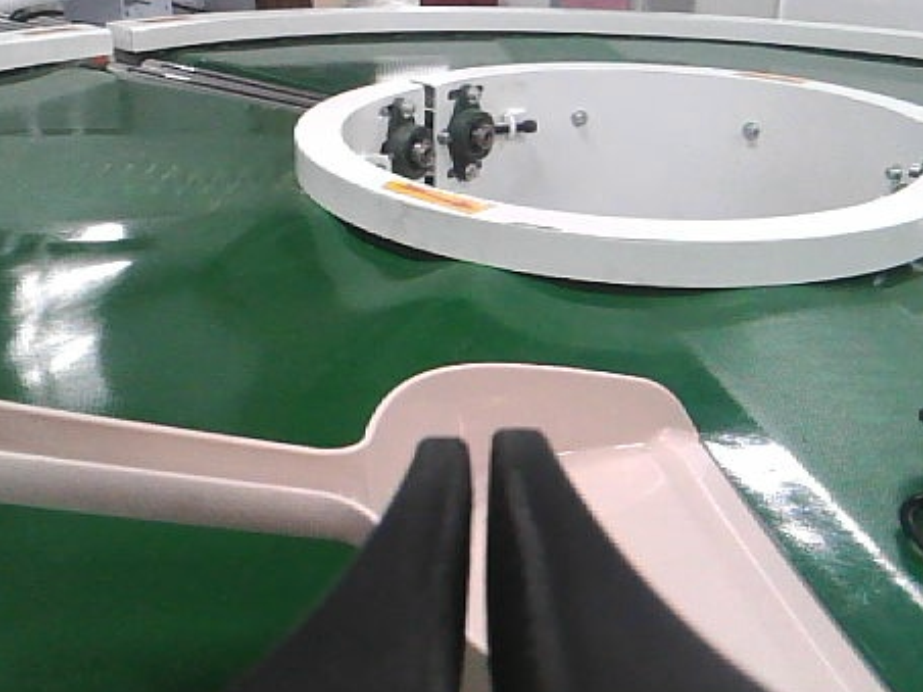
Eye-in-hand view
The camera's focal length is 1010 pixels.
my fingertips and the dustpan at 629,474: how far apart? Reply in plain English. 330 millimetres.
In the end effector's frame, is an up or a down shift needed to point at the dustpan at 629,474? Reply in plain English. Move down.
